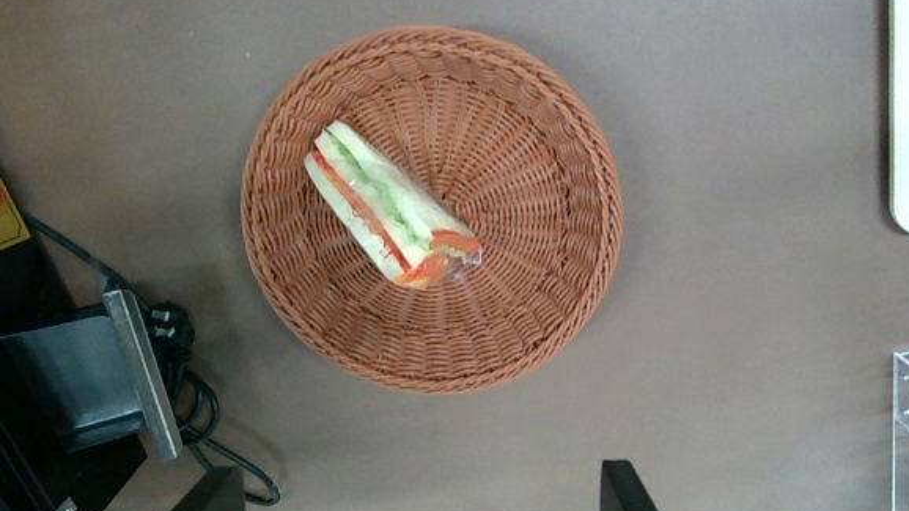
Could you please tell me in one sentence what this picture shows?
The picture shows a wrapped sandwich lying in a round, brown woven basket on a plain gray surface, seen from above.
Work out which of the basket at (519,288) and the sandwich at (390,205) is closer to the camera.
the sandwich
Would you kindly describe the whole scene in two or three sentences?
A round brown wicker basket sits on a gray surface, holding a wrapped sandwich with white bread and green and reddish-orange fillings. On the left are a metal piece, dark equipment and a coiled black cable, with a bit of something yellow and red at the edge. A white object and a clear object are partly visible along the right edge, and a dark piece juts in at the bottom.
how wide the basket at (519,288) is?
29 cm
